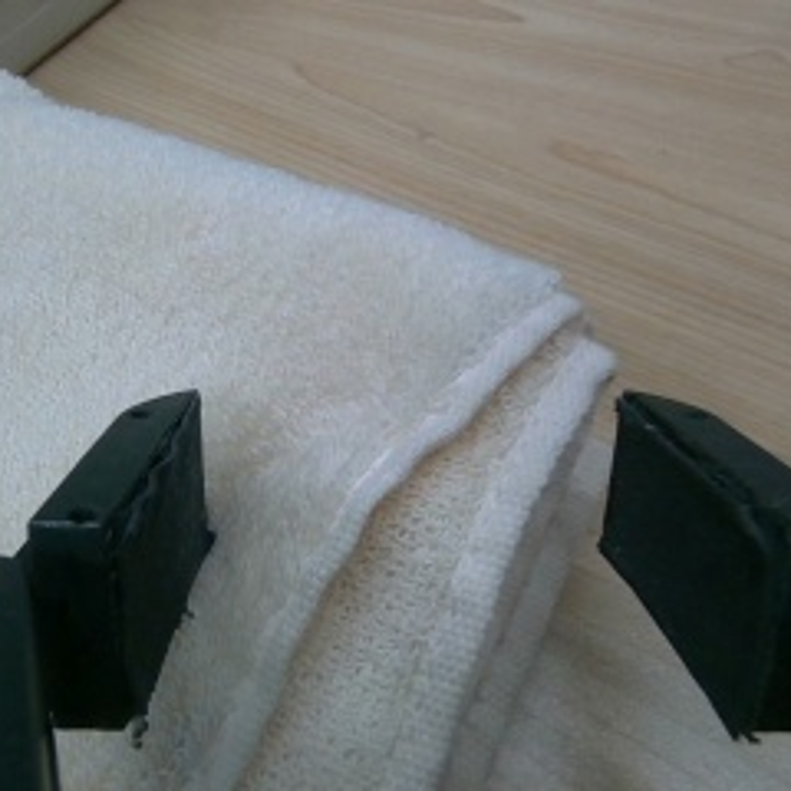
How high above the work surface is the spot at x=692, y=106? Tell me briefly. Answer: Measured up from the work surface, the spot at x=692, y=106 is at 0 mm.
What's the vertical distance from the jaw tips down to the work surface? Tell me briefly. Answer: The tool tip's height over the work surface is 36 mm.
